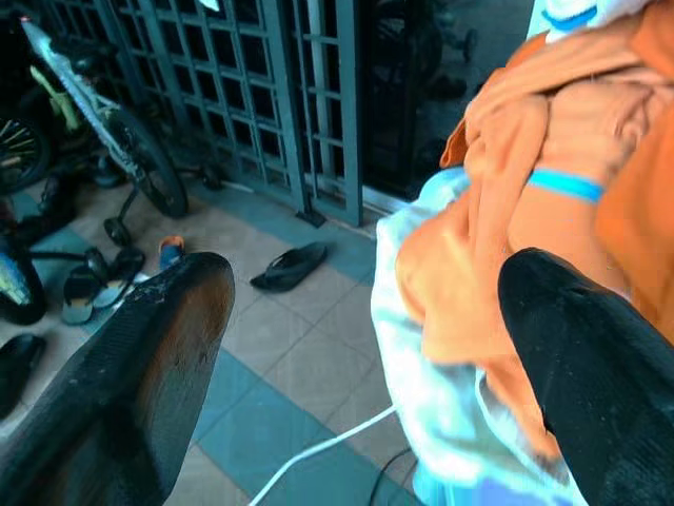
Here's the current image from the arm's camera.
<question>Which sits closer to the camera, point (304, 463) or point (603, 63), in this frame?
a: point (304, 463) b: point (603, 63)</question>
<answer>b</answer>
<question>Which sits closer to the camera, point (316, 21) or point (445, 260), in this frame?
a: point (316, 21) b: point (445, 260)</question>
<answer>b</answer>
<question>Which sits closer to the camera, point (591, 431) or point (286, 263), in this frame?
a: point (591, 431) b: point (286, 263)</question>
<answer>a</answer>
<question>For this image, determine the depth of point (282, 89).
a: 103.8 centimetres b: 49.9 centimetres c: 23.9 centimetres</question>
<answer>a</answer>
